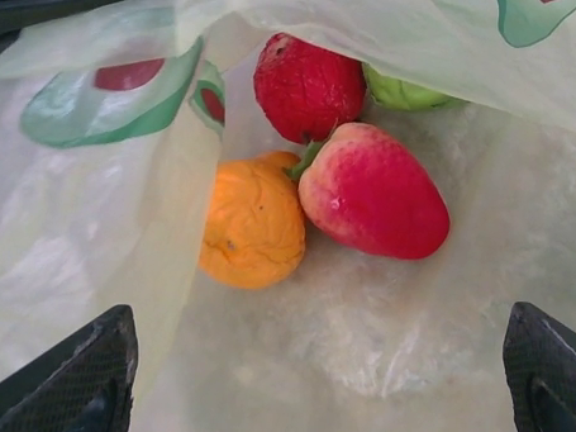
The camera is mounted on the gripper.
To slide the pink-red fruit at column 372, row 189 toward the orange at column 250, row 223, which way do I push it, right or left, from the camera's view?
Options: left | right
left
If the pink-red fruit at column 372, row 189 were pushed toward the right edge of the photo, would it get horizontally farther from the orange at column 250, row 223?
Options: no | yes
yes
